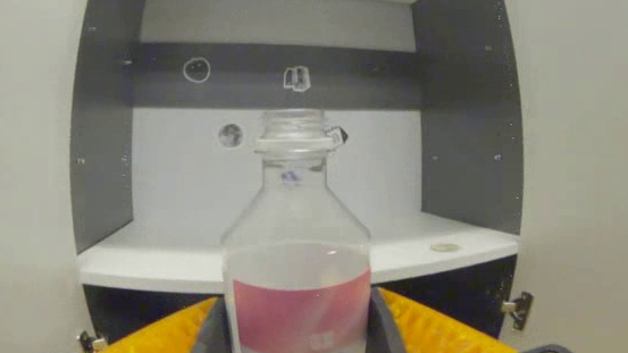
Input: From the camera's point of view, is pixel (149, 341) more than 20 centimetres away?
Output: no
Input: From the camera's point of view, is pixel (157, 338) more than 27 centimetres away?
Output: no
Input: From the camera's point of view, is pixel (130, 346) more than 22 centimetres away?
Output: no
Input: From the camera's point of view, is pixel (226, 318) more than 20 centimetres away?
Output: no
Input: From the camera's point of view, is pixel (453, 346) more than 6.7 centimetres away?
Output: yes
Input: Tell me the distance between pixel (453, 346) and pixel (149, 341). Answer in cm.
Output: 10.1
